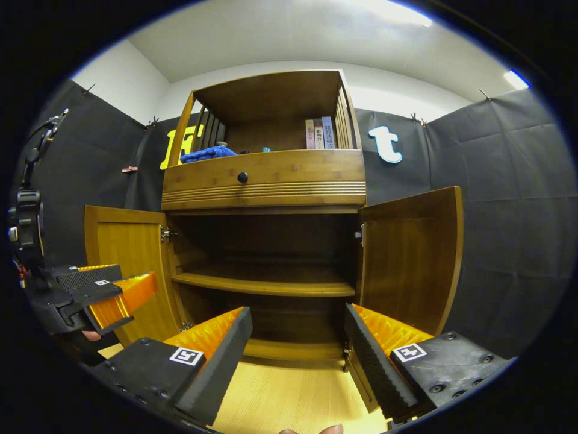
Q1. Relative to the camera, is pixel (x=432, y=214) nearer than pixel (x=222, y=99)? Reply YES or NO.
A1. YES

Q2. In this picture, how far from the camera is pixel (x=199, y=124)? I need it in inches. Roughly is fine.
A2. 26 inches

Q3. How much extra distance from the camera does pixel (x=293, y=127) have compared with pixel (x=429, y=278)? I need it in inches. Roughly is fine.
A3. 27 inches

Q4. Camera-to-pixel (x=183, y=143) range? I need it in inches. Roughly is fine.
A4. 37 inches

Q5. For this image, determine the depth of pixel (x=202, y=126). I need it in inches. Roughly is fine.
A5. 29 inches

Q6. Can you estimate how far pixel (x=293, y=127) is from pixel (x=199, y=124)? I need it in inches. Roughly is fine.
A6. 18 inches

